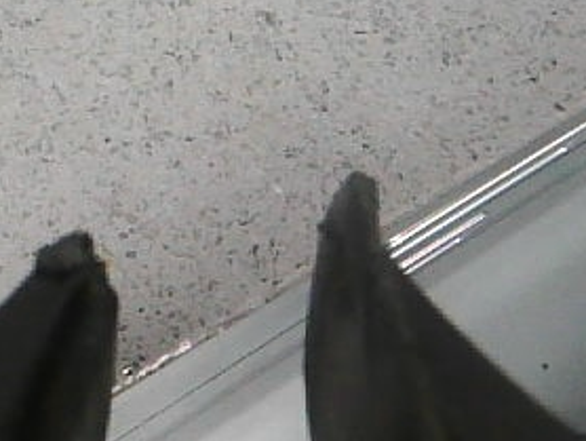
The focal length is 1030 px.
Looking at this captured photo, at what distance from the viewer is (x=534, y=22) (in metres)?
0.339

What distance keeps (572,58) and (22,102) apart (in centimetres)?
17.6

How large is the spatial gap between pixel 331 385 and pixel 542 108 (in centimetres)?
23.2

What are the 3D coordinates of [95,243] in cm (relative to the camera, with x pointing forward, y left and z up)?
(30.2, 5.7, -0.7)

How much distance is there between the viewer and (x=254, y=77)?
1.055ft

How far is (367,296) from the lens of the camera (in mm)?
107

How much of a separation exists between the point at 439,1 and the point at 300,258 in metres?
0.099

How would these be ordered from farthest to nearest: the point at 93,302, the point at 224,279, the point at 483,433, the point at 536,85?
the point at 536,85
the point at 224,279
the point at 93,302
the point at 483,433

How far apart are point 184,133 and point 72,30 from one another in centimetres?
4.9

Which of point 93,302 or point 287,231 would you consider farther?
point 287,231

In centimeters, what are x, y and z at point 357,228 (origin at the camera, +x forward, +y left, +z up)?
(12.0, -0.7, -0.1)

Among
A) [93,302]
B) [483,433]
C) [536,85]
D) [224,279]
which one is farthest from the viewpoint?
[536,85]

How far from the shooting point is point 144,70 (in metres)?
0.318

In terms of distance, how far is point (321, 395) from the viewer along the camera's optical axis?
124 mm

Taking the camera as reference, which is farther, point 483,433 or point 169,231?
point 169,231

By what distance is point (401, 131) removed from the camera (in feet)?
1.059

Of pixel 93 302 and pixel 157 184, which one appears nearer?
pixel 93 302

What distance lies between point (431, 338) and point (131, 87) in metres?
0.232

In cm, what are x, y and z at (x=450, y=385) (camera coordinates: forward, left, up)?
(9.0, -1.3, -1.3)

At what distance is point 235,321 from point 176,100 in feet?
0.228

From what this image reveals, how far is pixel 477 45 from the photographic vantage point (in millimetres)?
334

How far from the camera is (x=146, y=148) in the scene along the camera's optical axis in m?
0.311

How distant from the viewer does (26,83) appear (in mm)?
311
